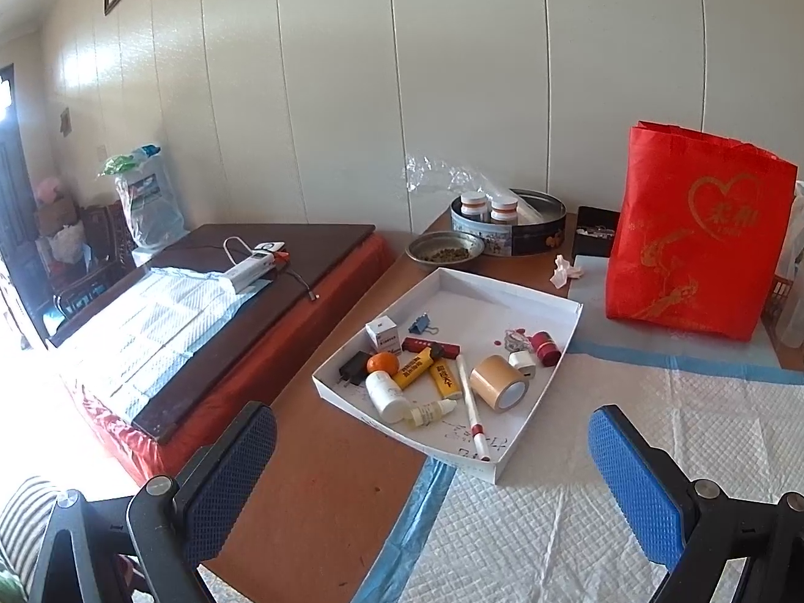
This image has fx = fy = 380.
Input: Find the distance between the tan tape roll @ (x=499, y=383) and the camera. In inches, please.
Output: Close to 15.8 inches.
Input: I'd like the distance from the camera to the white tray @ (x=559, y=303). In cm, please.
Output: Looks like 54.0 centimeters.
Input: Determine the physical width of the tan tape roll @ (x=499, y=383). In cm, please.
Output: The tan tape roll @ (x=499, y=383): about 6.6 centimeters.
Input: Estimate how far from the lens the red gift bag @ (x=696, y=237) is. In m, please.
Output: The red gift bag @ (x=696, y=237) sits about 0.411 meters away.
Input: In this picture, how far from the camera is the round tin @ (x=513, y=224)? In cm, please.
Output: It's roughly 73.2 centimeters from the lens.
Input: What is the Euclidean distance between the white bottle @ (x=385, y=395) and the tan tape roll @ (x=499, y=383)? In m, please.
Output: roughly 0.126 meters
